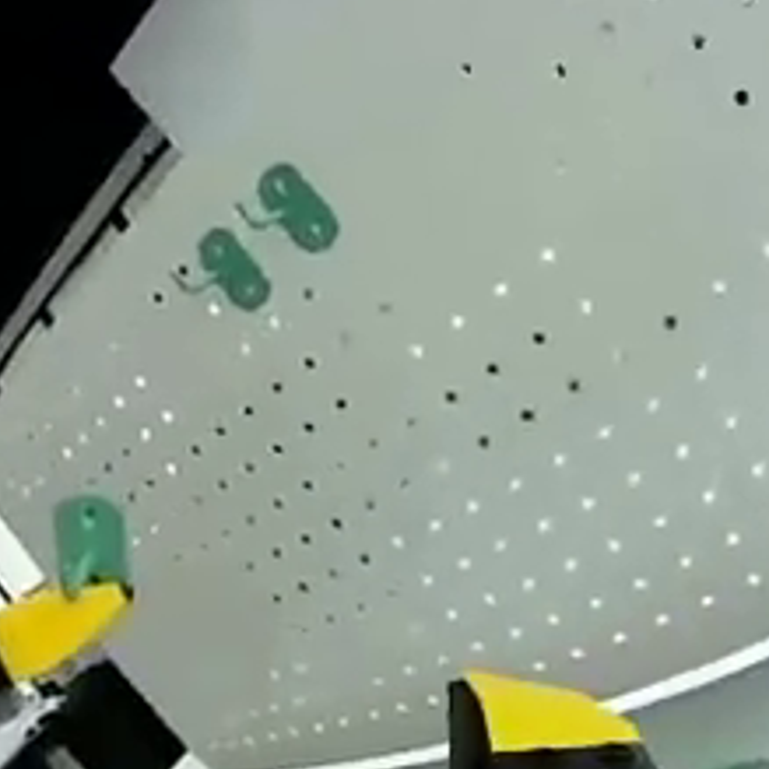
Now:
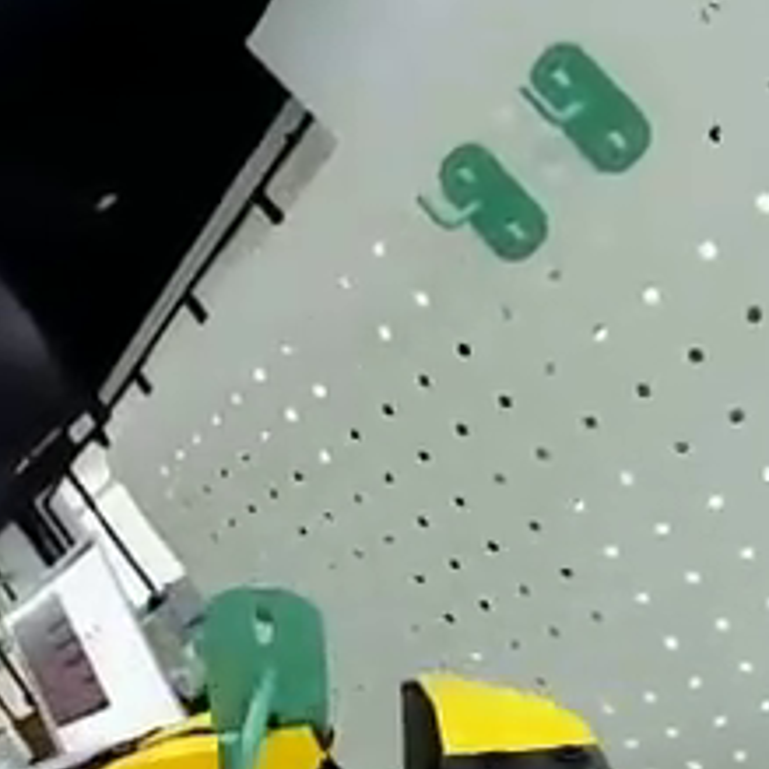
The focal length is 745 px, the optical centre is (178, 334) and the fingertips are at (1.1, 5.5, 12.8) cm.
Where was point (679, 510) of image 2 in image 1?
[483, 493]
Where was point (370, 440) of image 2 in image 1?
[212, 444]
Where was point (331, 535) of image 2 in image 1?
[178, 529]
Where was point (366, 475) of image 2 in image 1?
[207, 477]
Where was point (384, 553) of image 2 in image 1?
[222, 544]
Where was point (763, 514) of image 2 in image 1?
[554, 494]
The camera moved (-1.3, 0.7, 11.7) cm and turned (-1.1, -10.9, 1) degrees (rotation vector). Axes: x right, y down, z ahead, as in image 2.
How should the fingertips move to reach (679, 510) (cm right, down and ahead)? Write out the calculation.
Same point in image 1: (483, 493)
Lens distortion: too large to triangulate
Depth by eye ~ 22.2 cm
Right of the camera ~ 18.3 cm
Down from the camera ~ 6.4 cm
Offset = (right, down, depth) - fingertips = (18.3, 6.4, 22.2) - (1.1, 5.5, 12.8) = (17.2, 0.9, 9.4) cm
Would the fingertips close on that exact spot? no
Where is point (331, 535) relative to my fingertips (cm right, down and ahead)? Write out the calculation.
Same point in image 1: (178, 529)
Lens distortion: too large to triangulate
Depth by eye ~ 37.0 cm
Right of the camera ~ 7.9 cm
Down from the camera ~ 10.4 cm
Offset = (right, down, depth) - fingertips = (7.9, 10.4, 37.0) - (1.1, 5.5, 12.8) = (6.8, 4.9, 24.2) cm
Would the fingertips close on that exact spot? no
